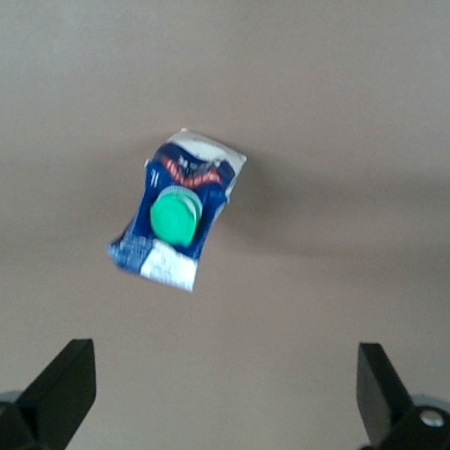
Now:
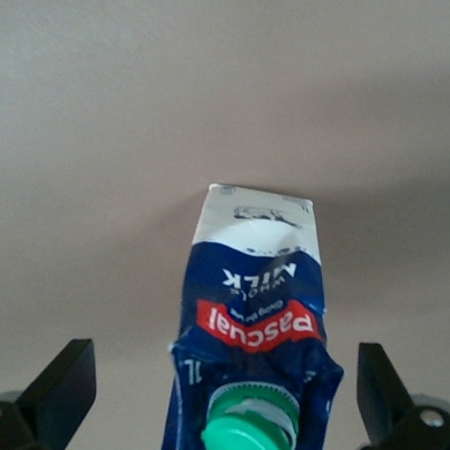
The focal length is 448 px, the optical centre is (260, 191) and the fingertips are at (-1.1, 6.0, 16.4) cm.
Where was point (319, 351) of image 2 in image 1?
[218, 189]
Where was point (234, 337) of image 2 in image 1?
[177, 178]
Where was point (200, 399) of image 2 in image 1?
[153, 195]
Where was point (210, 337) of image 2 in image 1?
[166, 169]
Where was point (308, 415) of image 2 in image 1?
[205, 216]
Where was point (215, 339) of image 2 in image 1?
[168, 171]
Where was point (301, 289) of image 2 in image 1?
[220, 171]
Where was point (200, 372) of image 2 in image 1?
[157, 181]
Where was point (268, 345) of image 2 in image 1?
[193, 188]
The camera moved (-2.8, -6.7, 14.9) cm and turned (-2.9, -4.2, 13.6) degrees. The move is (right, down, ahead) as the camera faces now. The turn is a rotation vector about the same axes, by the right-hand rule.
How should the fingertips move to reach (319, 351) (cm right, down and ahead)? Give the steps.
Match in image 1: (218, 189)
Lens distortion: small
With the camera's turn undone = (218, 189) rotated by (2.9, 4.2, -13.6) degrees = (249, 173)
Parallax in y = 173 − 351 = -178 px
Pixels from centre = 173 − 191 = -18 px
Depth = (focal length × move down − pixels from centre × move ahead) ÷ parallax = (448 × (-6.7) − (-18) × 14.9) ÷ (-178) = (-3001.6 − (-268.2)) ÷ (-178) = -2733.4 ÷ (-178) = 15.4 cm
Right of the camera = (x − centre x) × depth ÷ focal length = (319 − 260) × 15.4 ÷ 448 = 2.0 cm
Down from the camera = (y − centre y) × depth ÷ focal length = (351 − 191) × 15.4 ÷ 448 = 5.5 cm
Offset = (right, down, depth) − fingertips = (2.0, 5.5, 15.4) − (-1.1, 6.0, 16.4) = (3.1, -0.5, -1.0) cm
Between the fingers? maybe
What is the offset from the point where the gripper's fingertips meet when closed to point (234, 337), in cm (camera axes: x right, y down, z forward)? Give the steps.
Match in image 1: (177, 178)
Lens distortion: small
With the camera's turn undone = (177, 178) rotated by (2.9, 4.2, -13.6) degrees = (207, 172)
Parallax in y = 172 − 337 = -165 px
Pixels from centre = 172 − 191 = -19 px
Depth = (focal length × move down − pixels from centre × move ahead) ÷ parallax = (448 × (-6.7) − (-19) × 14.9) ÷ (-165) = (-3001.6 − (-283.1)) ÷ (-165) = -2718.5 ÷ (-165) = 16.5 cm
Right of the camera = (x − centre x) × depth ÷ focal length = (234 − 260) × 16.5 ÷ 448 = -1.0 cm
Down from the camera = (y − centre y) × depth ÷ focal length = (337 − 191) × 16.5 ÷ 448 = 5.4 cm
Offset = (right, down, depth) − fingertips = (-1.0, 5.4, 16.5) − (-1.1, 6.0, 16.4) = (0.1, -0.6, 0.1) cm
Between the fingers? yes
